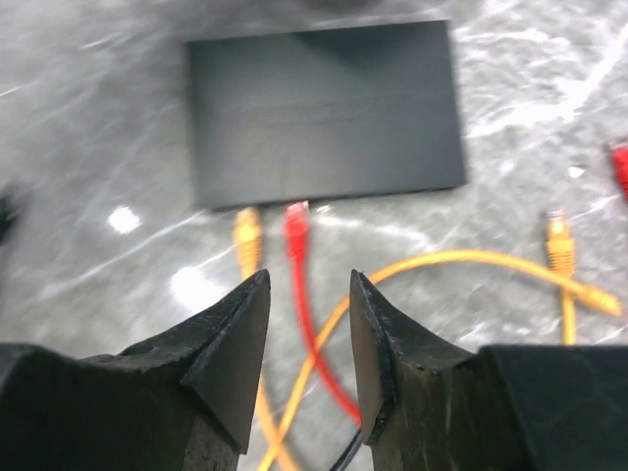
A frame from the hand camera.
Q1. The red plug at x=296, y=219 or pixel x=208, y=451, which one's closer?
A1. pixel x=208, y=451

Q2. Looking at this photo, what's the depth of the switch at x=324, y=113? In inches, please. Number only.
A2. 8.8

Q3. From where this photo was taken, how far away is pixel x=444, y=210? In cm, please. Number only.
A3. 24.8

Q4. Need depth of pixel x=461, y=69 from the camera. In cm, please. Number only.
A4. 25.3

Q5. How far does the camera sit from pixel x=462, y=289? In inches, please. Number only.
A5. 9.7

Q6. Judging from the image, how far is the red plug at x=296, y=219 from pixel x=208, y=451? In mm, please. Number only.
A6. 161

